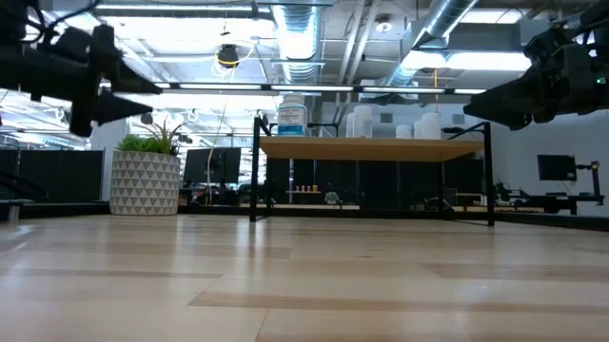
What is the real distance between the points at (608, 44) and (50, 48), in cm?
69.1
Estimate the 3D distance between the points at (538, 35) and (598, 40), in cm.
7.5
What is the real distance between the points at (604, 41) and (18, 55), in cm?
70.2
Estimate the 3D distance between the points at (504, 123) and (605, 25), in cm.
15.1
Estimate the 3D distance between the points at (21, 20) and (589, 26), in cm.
66.9
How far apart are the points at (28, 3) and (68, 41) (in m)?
0.053
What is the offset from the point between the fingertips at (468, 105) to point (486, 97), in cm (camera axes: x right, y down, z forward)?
0.5, -0.4, -3.5
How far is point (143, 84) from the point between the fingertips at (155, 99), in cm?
4.2
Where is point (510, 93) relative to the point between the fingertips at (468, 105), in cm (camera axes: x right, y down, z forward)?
2.7, -0.5, -4.7
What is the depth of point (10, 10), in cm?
36.0
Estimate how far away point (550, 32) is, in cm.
38.5
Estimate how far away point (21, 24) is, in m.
0.373
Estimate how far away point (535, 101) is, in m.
0.365
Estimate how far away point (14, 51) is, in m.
0.360
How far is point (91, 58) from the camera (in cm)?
36.2
